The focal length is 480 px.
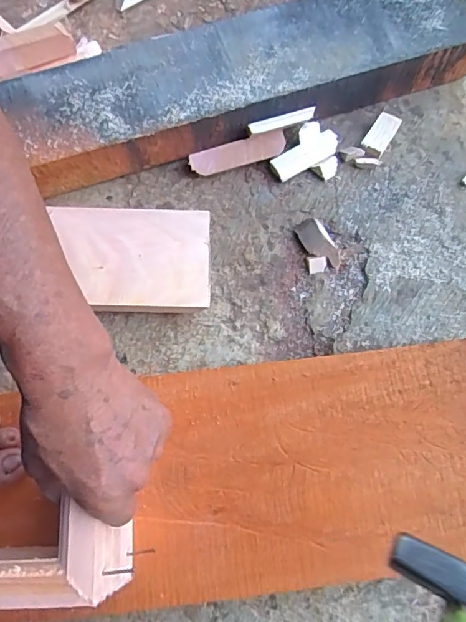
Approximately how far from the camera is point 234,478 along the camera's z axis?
0.427m

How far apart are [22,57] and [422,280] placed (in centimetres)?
52.1

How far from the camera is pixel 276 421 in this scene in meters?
0.442

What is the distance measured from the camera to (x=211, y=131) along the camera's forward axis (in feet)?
1.741

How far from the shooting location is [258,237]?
0.535m

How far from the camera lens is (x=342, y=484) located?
1.389 ft

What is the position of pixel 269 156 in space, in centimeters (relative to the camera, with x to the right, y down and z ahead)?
(4.2, -17.6, 54.9)

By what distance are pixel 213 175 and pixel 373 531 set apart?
401 millimetres

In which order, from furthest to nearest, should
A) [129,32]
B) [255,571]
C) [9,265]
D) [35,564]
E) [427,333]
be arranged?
1. [129,32]
2. [427,333]
3. [255,571]
4. [35,564]
5. [9,265]

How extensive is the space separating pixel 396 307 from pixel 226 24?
0.370 metres

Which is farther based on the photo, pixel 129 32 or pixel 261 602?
pixel 129 32

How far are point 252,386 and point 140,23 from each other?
20.48 inches

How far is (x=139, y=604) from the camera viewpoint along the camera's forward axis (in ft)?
1.295

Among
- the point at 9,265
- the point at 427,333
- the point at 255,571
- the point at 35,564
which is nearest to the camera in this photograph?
the point at 9,265

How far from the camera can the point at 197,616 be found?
42.1cm

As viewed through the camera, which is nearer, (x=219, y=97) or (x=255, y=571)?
(x=255, y=571)

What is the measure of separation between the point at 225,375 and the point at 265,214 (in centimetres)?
19.5

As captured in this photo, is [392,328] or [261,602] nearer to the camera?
[261,602]

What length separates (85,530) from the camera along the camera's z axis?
1.034 feet

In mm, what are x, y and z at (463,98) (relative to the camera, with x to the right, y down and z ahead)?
(279, -258, 584)

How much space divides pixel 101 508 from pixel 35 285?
0.142 m

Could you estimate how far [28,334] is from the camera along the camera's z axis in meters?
0.274

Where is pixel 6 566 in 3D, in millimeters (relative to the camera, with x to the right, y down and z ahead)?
(-148, 167, 314)
